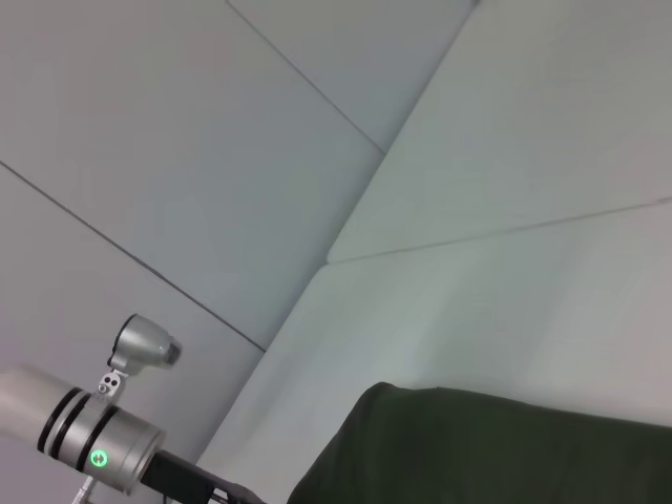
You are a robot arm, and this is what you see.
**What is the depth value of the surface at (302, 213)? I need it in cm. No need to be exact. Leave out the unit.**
100

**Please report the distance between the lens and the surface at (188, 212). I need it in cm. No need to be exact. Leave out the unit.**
91

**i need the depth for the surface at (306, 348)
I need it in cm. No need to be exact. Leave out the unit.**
82

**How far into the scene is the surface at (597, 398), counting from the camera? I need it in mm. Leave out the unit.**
419

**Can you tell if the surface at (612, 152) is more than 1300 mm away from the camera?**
No.

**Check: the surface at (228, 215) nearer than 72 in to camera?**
Yes.

